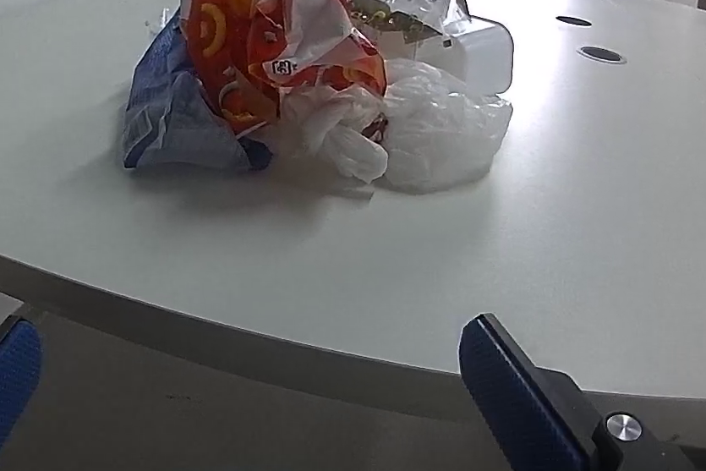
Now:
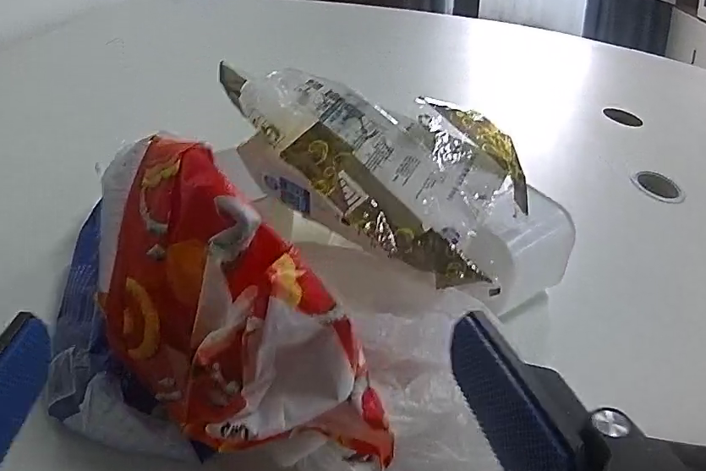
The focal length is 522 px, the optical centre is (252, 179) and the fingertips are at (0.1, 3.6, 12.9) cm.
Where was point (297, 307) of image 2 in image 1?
out of view
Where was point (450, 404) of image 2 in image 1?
[426, 90]
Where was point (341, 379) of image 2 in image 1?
[343, 25]
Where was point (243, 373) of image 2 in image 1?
[284, 22]
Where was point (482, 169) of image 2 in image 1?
out of view
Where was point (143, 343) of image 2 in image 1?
[214, 39]
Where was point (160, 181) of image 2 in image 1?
out of view
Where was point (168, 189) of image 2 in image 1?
out of view
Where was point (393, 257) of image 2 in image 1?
[370, 24]
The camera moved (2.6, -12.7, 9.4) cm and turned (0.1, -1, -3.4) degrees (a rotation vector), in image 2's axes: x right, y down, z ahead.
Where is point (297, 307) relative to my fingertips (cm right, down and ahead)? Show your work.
Match in image 1: out of view, so can't triangulate
Estimated depth ≈ 13.7 cm
Right of the camera = (x - centre x) * depth / focal length = (297 - 252) * 13.7 / 522 = 1.2 cm
Down from the camera = (y - centre y) * depth / focal length = (307 - 179) * 13.7 / 522 = 3.4 cm
Offset = (right, down, depth) - fingertips = (1.2, 3.4, 13.7) - (0.1, 3.6, 12.9) = (1.1, -0.2, 0.8) cm
Between the fingers? maybe
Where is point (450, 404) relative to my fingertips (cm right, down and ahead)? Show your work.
Match in image 1: (426, 90)
Lens distortion: too large to triangulate
Estimated depth ≈ 17.6 cm
Right of the camera ≈ 7.6 cm
Down from the camera ≈ 8.6 cm
Offset = (right, down, depth) - fingertips = (7.6, 8.6, 17.6) - (0.1, 3.6, 12.9) = (7.5, 5.0, 4.7) cm
Between the fingers? no
